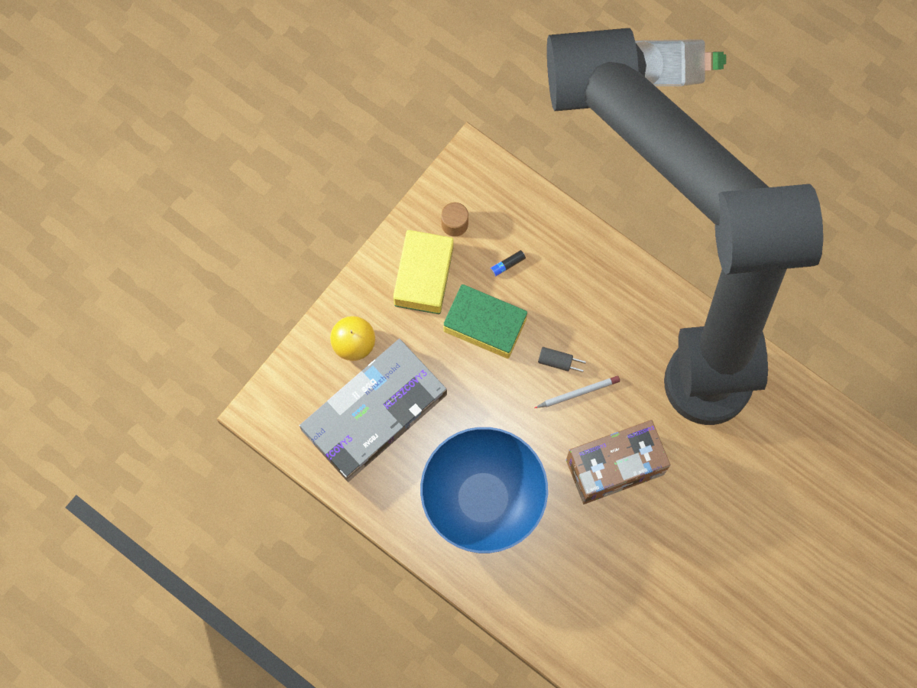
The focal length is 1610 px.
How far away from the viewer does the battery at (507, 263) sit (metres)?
2.23
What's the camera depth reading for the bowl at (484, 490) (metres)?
2.16
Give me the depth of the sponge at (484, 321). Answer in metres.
2.19
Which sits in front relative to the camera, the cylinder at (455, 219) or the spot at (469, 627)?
cylinder at (455, 219)
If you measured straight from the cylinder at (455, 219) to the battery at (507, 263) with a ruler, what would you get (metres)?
0.09
